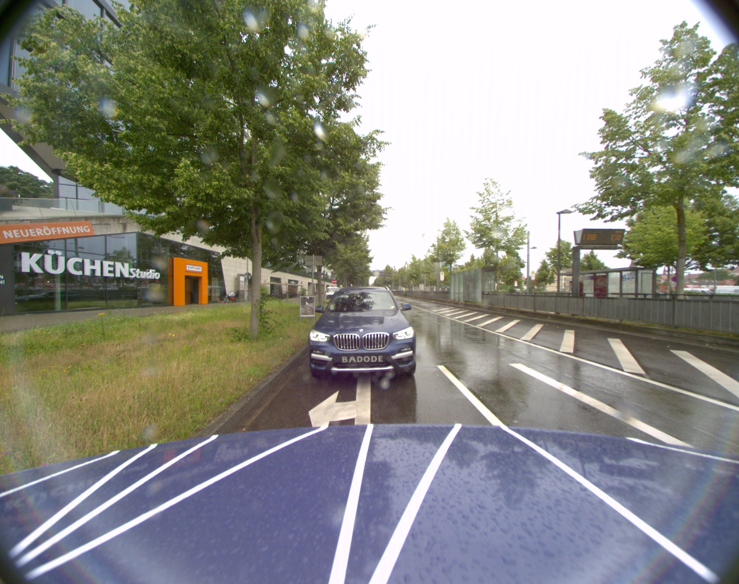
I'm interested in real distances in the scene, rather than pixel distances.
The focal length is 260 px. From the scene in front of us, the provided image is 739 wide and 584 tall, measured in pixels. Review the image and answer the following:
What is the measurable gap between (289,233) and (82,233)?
1481 cm

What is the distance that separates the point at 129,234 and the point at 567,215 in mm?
25520

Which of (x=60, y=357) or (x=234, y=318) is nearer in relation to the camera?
(x=60, y=357)

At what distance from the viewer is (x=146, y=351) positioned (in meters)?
6.08

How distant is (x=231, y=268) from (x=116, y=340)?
25562 millimetres

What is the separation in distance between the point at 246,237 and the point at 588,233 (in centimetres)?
1217

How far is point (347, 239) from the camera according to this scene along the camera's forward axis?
15.9 metres

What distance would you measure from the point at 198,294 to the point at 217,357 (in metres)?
23.4

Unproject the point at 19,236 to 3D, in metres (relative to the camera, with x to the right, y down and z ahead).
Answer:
(-16.58, -2.76, 12.25)

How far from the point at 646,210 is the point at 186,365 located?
1274cm

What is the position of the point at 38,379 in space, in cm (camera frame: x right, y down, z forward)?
(-536, 136, 419)

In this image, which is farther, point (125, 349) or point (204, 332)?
point (204, 332)

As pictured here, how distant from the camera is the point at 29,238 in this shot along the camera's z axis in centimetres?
1256

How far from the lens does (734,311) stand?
18.9ft

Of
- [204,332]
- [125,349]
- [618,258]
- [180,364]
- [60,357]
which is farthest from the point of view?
[618,258]

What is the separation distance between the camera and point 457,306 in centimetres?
2235

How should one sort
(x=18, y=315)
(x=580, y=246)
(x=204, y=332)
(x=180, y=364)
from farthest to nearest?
1. (x=18, y=315)
2. (x=580, y=246)
3. (x=204, y=332)
4. (x=180, y=364)

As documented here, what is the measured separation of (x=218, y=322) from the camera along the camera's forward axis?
10.4 meters

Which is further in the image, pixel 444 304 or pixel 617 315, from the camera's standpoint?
pixel 444 304

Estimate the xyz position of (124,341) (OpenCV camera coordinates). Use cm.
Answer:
(-664, 125, 698)

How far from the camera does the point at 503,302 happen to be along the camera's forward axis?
15.6 m

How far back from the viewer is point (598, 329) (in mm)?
8976

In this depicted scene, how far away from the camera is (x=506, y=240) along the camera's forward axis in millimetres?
16994
